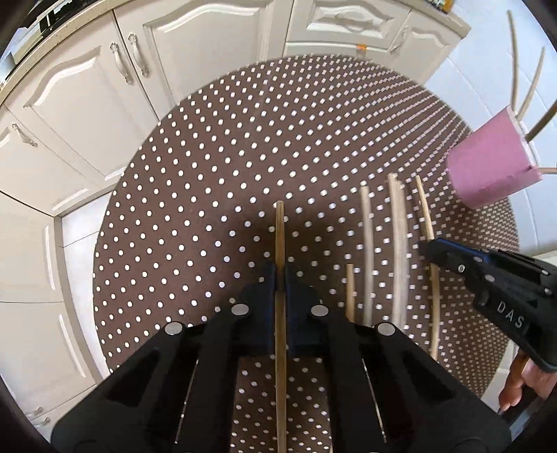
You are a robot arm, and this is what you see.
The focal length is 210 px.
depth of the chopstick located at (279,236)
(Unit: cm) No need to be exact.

13

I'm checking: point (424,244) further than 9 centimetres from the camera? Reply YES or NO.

YES.

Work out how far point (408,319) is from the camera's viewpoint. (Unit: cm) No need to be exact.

13

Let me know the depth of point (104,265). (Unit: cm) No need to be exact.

12

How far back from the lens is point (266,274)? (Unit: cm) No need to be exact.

10

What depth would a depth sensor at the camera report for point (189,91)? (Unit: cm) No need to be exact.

50

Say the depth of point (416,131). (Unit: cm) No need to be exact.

19

